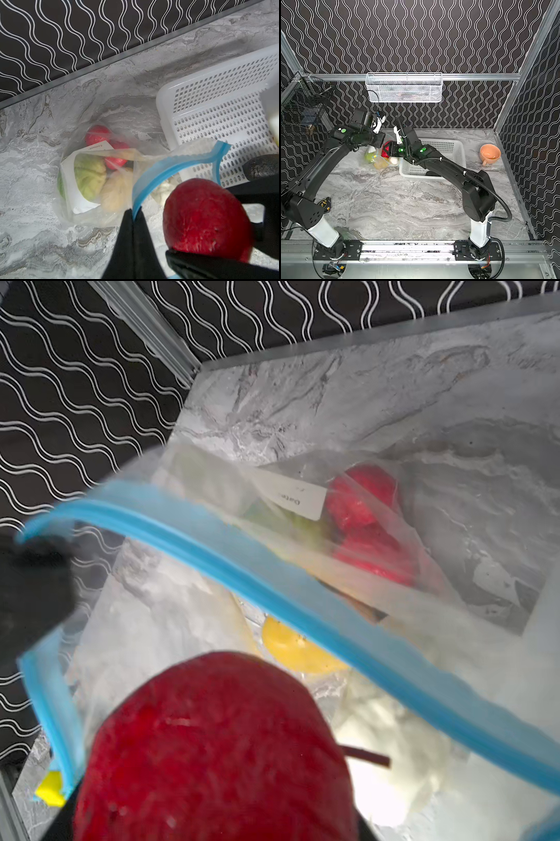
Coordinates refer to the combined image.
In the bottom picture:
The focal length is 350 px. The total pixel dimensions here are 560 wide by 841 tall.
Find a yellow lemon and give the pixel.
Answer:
[291,648]

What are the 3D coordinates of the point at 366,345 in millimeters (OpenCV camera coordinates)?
(93, -230, 420)

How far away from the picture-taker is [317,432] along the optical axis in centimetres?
41.2

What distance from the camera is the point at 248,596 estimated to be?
0.092m

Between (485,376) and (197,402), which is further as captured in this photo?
(197,402)

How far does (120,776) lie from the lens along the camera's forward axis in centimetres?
5.6

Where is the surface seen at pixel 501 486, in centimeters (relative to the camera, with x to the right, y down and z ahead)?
(16.4, -5.4, 31.1)

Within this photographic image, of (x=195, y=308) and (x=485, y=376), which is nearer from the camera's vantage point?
(x=485, y=376)

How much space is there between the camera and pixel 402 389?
1.244 ft

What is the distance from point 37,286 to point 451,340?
512 millimetres

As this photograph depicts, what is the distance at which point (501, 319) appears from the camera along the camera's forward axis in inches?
14.44

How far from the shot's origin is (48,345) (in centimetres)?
43.4

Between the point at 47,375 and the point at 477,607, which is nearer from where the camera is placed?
the point at 477,607

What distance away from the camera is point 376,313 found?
0.436 m

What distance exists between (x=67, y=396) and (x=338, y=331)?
395 millimetres

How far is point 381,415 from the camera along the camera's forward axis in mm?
380

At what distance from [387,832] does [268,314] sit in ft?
1.797

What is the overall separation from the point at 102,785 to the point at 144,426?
63.1 cm
